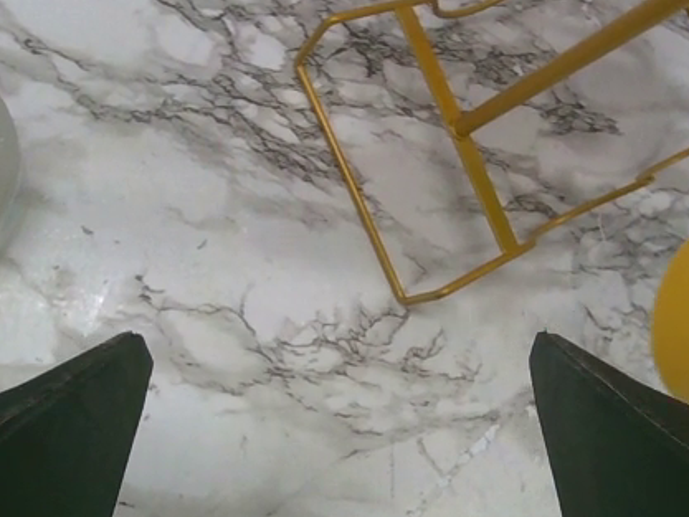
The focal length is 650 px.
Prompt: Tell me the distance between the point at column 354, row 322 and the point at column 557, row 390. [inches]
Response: 9.2 in

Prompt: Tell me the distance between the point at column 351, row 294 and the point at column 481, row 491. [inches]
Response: 5.4 in

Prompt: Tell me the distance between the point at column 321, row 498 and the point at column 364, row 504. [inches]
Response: 1.0 in

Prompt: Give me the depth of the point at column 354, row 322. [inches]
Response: 14.1 in

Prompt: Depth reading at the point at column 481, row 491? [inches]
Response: 14.5 in

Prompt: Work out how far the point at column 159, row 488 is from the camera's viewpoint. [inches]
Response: 12.2 in

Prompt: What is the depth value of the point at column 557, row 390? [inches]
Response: 5.1 in

